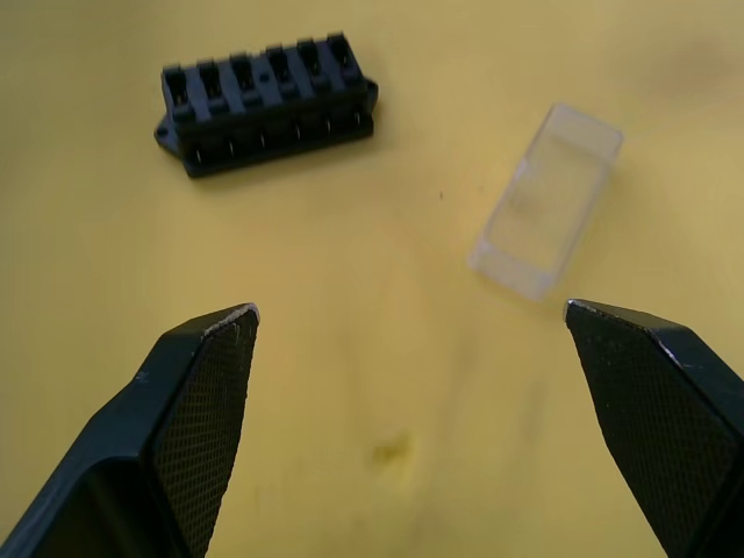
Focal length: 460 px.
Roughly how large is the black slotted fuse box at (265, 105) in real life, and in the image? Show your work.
Real size ≈ 10.5 cm
Opposite edges: (157, 127), (376, 84)
Size in the image = sqrt((376 - 157)^2 + (127 - 84)^2) = 223 px
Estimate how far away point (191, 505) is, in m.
0.065
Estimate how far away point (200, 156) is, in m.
0.199
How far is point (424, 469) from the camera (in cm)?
16.3
